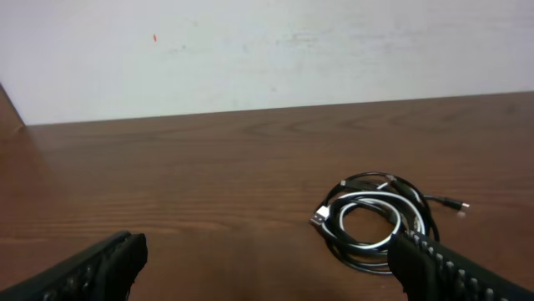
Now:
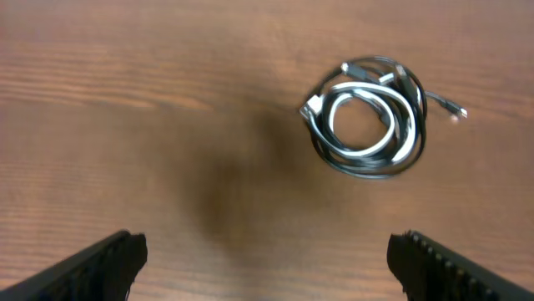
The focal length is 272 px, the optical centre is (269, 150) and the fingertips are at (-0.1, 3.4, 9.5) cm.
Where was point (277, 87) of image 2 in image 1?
[287, 207]
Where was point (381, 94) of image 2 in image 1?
[382, 198]
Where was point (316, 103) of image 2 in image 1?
[324, 211]
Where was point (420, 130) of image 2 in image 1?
[430, 223]
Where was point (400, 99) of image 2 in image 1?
[399, 199]
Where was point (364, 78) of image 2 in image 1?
[363, 188]
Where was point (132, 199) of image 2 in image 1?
out of view
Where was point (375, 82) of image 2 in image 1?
[373, 190]
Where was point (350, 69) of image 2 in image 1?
[348, 183]
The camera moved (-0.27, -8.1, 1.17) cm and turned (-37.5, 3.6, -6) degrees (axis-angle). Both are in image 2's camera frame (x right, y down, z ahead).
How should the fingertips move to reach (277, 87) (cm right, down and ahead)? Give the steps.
Same point in image 1: (287, 207)
Lens distortion: small
Without the rotation = (287, 207) rotated by (37.5, -3.6, 6) degrees = (274, 21)
Parallax in y = 21 - 87 = -66 px
Pixels from centre = 21 - 150 = -129 px
Depth = (focal length * move down - pixels from centre * move ahead) / parallax = (272 * (-8.1) - (-129) * 1.17) / (-66) = (-2203.2 - (-150.93)) / (-66) = -2052.27 / (-66) = 31.1 cm
Right of the camera = (x - centre x) * depth / focal length = (277 - 269) * 31.1 / 272 = 0.9 cm
Down from the camera = (y - centre y) * depth / focal length = (87 - 150) * 31.1 / 272 = -7.2 cm
From the fingertips = (right, down, depth) - fingertips = (0.9, -7.2, 31.1) - (-0.1, 3.4, 9.5) = (1.0, -10.6, 21.6) cm
Is that point where the fingertips would close? no
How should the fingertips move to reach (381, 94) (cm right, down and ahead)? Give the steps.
Same point in image 1: (382, 198)
Lens distortion: small
Without the rotation = (382, 198) rotated by (37.5, -3.6, 6) degrees = (375, 22)
Parallax in y = 22 - 94 = -72 px
Pixels from centre = 22 - 150 = -128 px
Depth = (focal length * move down - pixels from centre * move ahead) / parallax = (272 * (-8.1) - (-128) * 1.17) / (-72) = (-2203.2 - (-149.76)) / (-72) = -2053.44 / (-72) = 28.5 cm
Right of the camera = (x - centre x) * depth / focal length = (381 - 269) * 28.5 / 272 = 11.7 cm
Down from the camera = (y - centre y) * depth / focal length = (94 - 150) * 28.5 / 272 = -5.9 cm
From the fingertips = (right, down, depth) - fingertips = (11.7, -5.9, 28.5) - (-0.1, 3.4, 9.5) = (11.8, -9.3, 19.0) cm
Is that point where the fingertips would close? no
